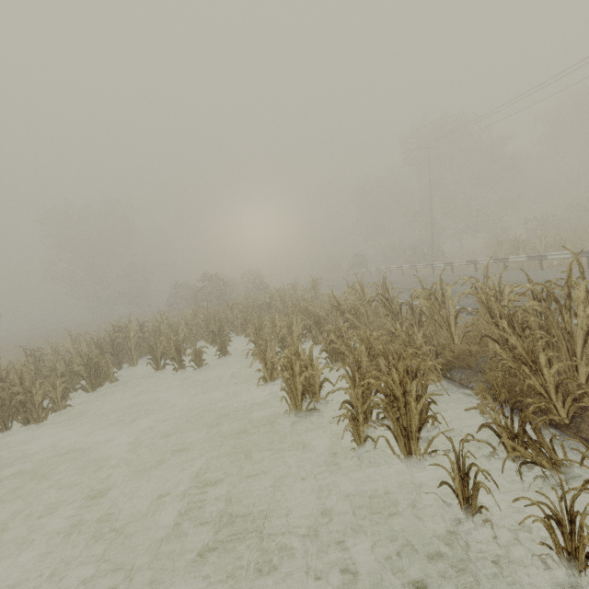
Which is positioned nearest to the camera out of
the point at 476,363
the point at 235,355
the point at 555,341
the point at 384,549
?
the point at 384,549

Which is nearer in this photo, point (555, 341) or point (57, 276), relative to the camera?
point (555, 341)

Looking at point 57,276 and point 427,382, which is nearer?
point 427,382

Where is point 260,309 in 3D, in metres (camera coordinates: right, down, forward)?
(-1.86, 0.84, 16.28)

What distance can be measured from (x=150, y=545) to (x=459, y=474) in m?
4.22

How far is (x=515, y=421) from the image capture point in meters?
4.52

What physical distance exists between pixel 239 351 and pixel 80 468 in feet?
23.8

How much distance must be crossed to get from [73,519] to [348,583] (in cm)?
468

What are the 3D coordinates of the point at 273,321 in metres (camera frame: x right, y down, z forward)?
(-0.80, 1.05, 11.39)

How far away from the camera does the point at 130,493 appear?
5301mm

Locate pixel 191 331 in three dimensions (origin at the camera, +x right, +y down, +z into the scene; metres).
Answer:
(-4.93, 1.79, 14.15)

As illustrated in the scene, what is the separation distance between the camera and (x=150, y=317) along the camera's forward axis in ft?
93.4

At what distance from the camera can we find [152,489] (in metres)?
5.31

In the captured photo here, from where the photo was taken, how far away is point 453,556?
323 centimetres

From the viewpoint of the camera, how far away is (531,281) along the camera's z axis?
4656 mm

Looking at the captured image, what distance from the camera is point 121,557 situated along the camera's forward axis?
402 cm

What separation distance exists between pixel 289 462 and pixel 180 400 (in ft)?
17.0

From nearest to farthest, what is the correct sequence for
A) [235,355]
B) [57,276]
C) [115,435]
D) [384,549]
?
[384,549], [115,435], [235,355], [57,276]

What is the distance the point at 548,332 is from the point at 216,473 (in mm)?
5895

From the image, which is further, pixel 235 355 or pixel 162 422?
pixel 235 355
